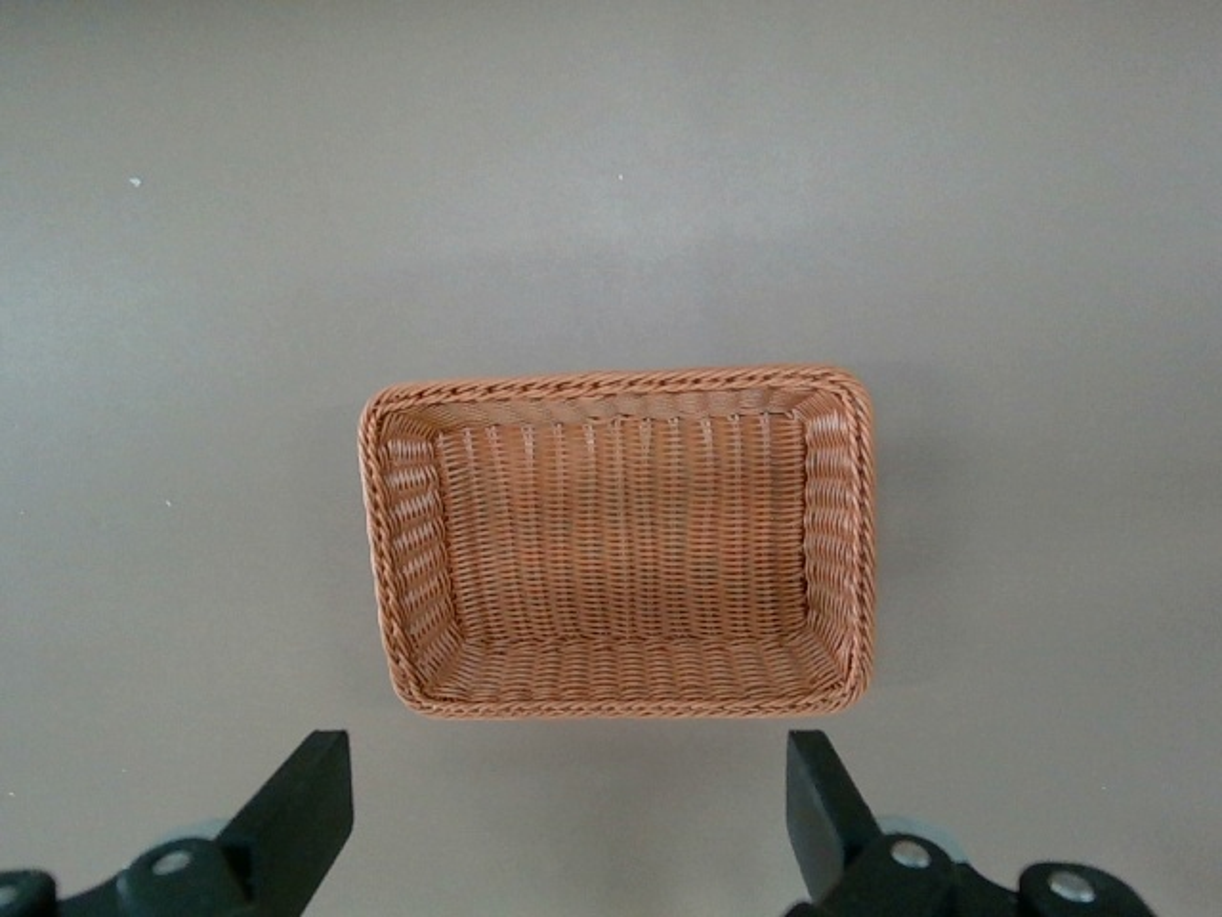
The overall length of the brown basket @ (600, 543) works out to 34.0 centimeters.
